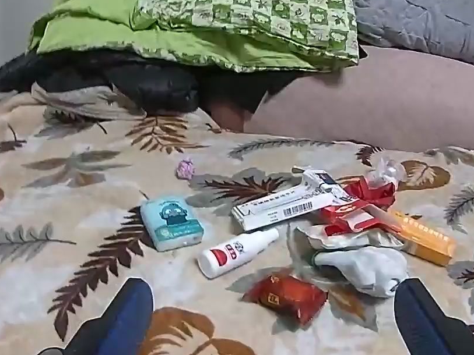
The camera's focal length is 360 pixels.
<question>To bring the small teal packet @ column 171, row 222 over to the shiny red snack packet @ column 294, row 298, does the robot need to move it down or up in the image? Format: JSON</question>
<answer>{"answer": "down"}</answer>
<question>Is the gripper opening of 1.4 inches wide enough to fit around the small teal packet @ column 171, row 222? Format: JSON</question>
<answer>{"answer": false}</answer>
<question>Judging by the photo, is the small teal packet @ column 171, row 222 more to the left or more to the right than the shiny red snack packet @ column 294, row 298? Format: JSON</question>
<answer>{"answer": "left"}</answer>
<question>Looking at the gripper camera image, is the shiny red snack packet @ column 294, row 298 narrower than 0.64 inches? Format: JSON</question>
<answer>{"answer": false}</answer>
